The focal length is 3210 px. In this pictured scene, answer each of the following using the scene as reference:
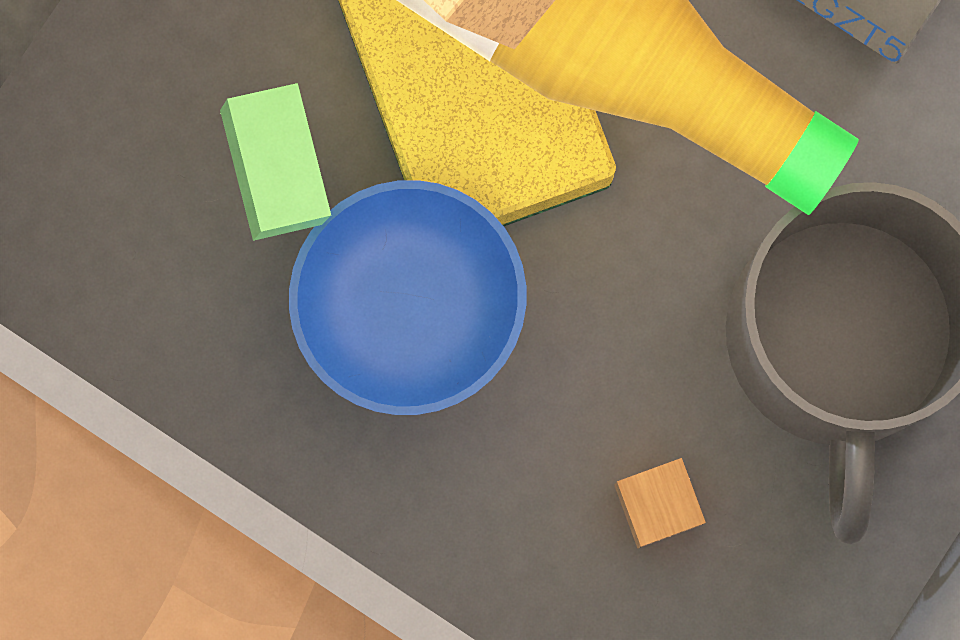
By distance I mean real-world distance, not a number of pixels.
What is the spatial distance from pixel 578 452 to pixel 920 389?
0.125 m

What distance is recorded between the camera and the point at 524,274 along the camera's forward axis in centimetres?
115.7

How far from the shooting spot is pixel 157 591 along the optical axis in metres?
1.151

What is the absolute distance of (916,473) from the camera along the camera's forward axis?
1.150 meters

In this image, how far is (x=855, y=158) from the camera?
45.72 inches

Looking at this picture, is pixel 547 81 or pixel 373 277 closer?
pixel 547 81

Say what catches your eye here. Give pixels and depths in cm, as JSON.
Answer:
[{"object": "block", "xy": [659, 503], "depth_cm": 112.4}, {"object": "mug", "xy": [851, 329], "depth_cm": 115.1}]

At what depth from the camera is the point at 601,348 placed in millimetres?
1154

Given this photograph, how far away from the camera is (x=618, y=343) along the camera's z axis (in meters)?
1.154

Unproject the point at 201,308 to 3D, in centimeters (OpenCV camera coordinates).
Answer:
(-10.0, -0.4, 115.6)

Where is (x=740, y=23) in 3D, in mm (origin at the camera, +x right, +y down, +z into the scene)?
(95, -108, 1166)

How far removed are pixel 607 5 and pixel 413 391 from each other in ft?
0.529

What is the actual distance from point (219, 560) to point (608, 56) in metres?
0.248

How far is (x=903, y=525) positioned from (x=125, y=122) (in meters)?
0.316

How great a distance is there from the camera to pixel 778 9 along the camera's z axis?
116.7 cm

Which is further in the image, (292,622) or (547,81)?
(292,622)

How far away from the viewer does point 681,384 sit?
3.783 ft
